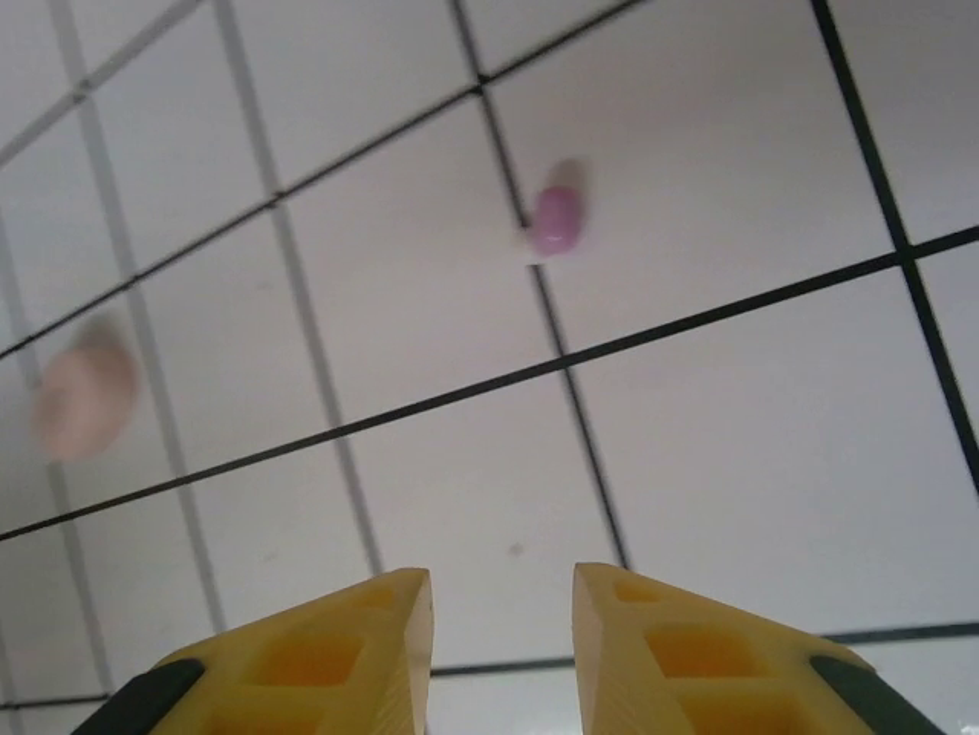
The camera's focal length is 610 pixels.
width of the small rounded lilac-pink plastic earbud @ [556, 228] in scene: 0.6 in.
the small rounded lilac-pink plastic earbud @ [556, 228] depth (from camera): 7.5 in.
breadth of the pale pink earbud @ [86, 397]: 1.7 in.
